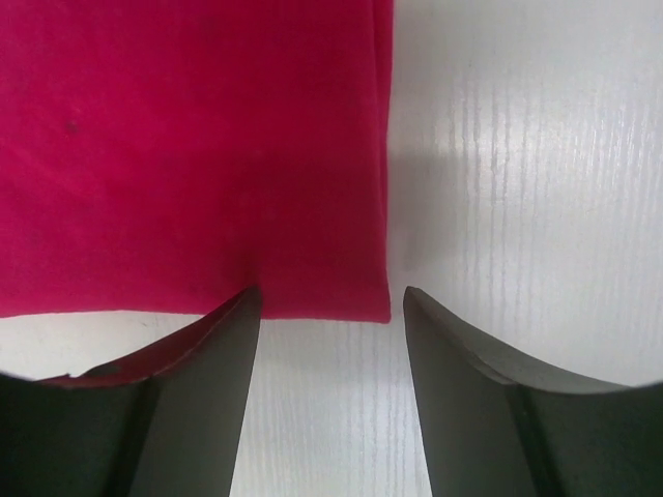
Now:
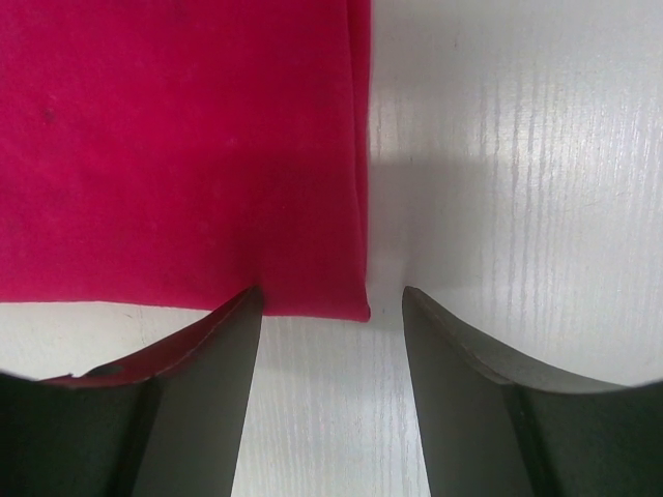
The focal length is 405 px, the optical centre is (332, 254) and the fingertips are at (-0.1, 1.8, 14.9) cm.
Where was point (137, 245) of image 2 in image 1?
[160, 253]
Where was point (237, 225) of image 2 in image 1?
[260, 231]
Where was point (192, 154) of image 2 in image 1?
[216, 162]
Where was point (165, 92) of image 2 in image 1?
[192, 104]
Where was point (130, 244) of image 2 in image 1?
[153, 253]
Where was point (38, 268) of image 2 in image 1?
[61, 279]
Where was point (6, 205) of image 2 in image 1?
[26, 217]
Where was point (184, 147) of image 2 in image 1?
[209, 155]
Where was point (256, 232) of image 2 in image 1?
[279, 237]
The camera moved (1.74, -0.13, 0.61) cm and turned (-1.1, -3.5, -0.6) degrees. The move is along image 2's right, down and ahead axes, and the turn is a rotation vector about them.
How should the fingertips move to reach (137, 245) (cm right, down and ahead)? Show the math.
Same point in image 1: (160, 253)
Lens distortion: small
Corrected for the turn = (160, 253) rotated by (1.1, 3.5, 0.6) degrees = (189, 244)
Parallax in x = 189 - 137 = 52 px
Pixels from centre = 189 - 332 = -143 px
Depth = (focal length * move right - pixels from centre * move ahead) / parallax = (405 * 1.74 - (-143) * 0.61) / 52 = (704.7 - (-87.23)) / 52 = 791.93 / 52 = 15.2 cm
Right of the camera = (x - centre x) * depth / focal length = (137 - 332) * 15.2 / 405 = -7.3 cm
Down from the camera = (y - centre y) * depth / focal length = (245 - 254) * 15.2 / 405 = -0.3 cm
From the fingertips = (right, down, depth) - fingertips = (-7.3, -0.3, 15.2) - (-0.1, 1.8, 14.9) = (-7.2, -2.1, 0.3) cm
Is that point where the fingertips would close? no
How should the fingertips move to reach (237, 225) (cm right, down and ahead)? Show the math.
Same point in image 1: (260, 231)
Lens distortion: small
Corrected for the turn = (260, 231) rotated by (1.1, 3.5, 0.6) degrees = (285, 223)
Parallax in x = 285 - 237 = 48 px
Pixels from centre = 285 - 332 = -47 px
Depth = (focal length * move right - pixels from centre * move ahead) / parallax = (405 * 1.74 - (-47) * 0.61) / 48 = (704.7 - (-28.67)) / 48 = 733.37 / 48 = 15.3 cm
Right of the camera = (x - centre x) * depth / focal length = (237 - 332) * 15.3 / 405 = -3.6 cm
Down from the camera = (y - centre y) * depth / focal length = (225 - 254) * 15.3 / 405 = -1.1 cm
From the fingertips = (right, down, depth) - fingertips = (-3.6, -1.1, 15.3) - (-0.1, 1.8, 14.9) = (-3.5, -2.9, 0.4) cm
Is that point where the fingertips would close? no
